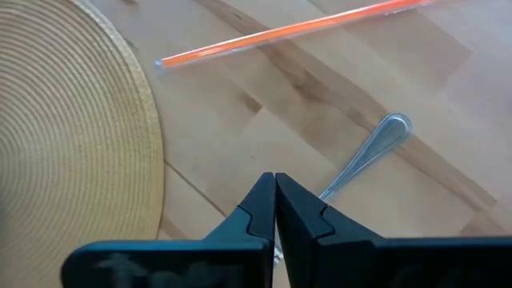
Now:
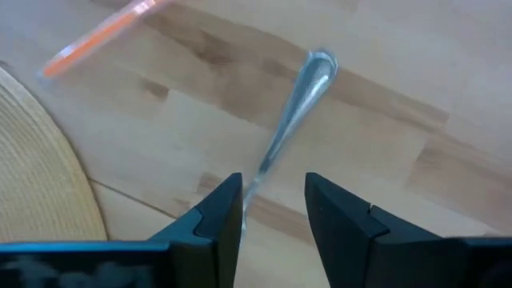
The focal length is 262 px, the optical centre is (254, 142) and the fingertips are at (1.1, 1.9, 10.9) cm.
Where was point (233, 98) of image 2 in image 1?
[313, 131]
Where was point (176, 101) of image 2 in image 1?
[264, 118]
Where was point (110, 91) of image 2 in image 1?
[211, 94]
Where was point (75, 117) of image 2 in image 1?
[173, 105]
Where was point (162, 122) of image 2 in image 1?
[246, 131]
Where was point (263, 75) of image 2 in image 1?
[345, 120]
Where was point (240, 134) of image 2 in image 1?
[310, 162]
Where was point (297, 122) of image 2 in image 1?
[363, 167]
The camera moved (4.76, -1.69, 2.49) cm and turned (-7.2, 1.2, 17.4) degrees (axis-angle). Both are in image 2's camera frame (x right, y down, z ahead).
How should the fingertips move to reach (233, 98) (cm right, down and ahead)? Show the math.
Match in image 1: (313, 131)
Lens distortion: small
Corrected for the turn = (313, 131) rotated by (7.2, -1.2, -17.4) degrees = (297, 82)
Shift in x = 297 - 233 = 64 px
Pixels from centre = 297 - 254 = 43 px
Depth = (focal length · move right - pixels from centre · move ahead) / shift = (262 · 4.76 - 43 · 2.49) / 64 = (1247.12 - 107.07) / 64 = 1140.05 / 64 = 17.8 cm
Right of the camera = (x - centre x) · depth / focal length = (233 - 254) · 17.8 / 262 = -1.4 cm
Down from the camera = (y - centre y) · depth / focal length = (98 - 142) · 17.8 / 262 = -3.0 cm
Offset = (right, down, depth) - fingertips = (-1.4, -3.0, 17.8) - (1.1, 1.9, 10.9) = (-2.5, -4.9, 6.9) cm
Between the fingers? no
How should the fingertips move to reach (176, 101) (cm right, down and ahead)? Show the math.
Match in image 1: (264, 118)
Lens distortion: small
Corrected for the turn = (264, 118) rotated by (7.2, -1.2, -17.4) degrees = (246, 84)
Shift in x = 246 - 176 = 70 px
Pixels from centre = 246 - 254 = -8 px
Depth = (focal length · move right - pixels from centre · move ahead) / shift = (262 · 4.76 - (-8) · 2.49) / 70 = (1247.12 - (-19.92)) / 70 = 1267.04 / 70 = 18.1 cm
Right of the camera = (x - centre x) · depth / focal length = (176 - 254) · 18.1 / 262 = -5.4 cm
Down from the camera = (y - centre y) · depth / focal length = (101 - 142) · 18.1 / 262 = -2.8 cm
Offset = (right, down, depth) - fingertips = (-5.4, -2.8, 18.1) - (1.1, 1.9, 10.9) = (-6.5, -4.7, 7.2) cm
Between the fingers? no
